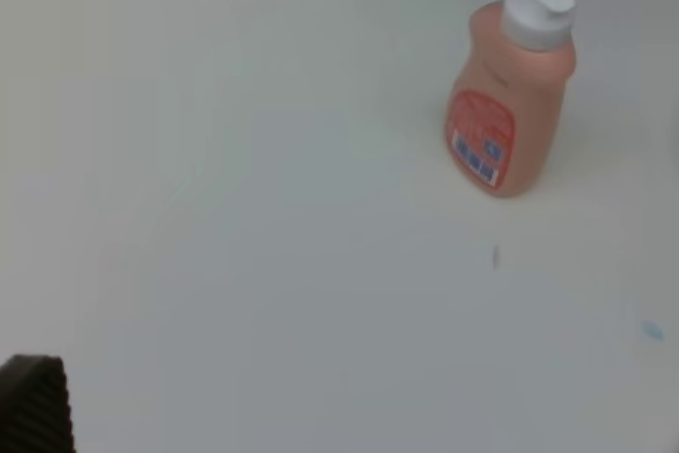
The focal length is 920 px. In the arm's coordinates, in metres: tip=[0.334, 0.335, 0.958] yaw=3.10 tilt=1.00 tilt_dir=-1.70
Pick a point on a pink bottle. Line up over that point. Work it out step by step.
Pink bottle: at (512, 96)
Spot straight below the gripper: below the picture
Error right in the picture ≈ 0.082 m
Error up in the picture ≈ 0.179 m
Picture right, in the arm's axes = (cos(yaw), sin(yaw)) = (cos(3.10), sin(3.10)) = (-0.999, 0.042)
Picture up, in the arm's axes = (-sin(yaw), cos(yaw)) = (-0.042, -0.999)
Move = error right × picture right + error up × picture up = 0.082 × (-0.999, 0.042) + 0.179 × (-0.042, -0.999) = (-0.089, -0.175) m
Goal = tip + move = (0.334, 0.335) + (-0.089, -0.175) = (0.245, 0.160) m
Distance to move = √((-0.089)² + (-0.175)²) = 0.196 m
Already lined up (within 0.02 m)? 0.196 ≥ 0.02, so no
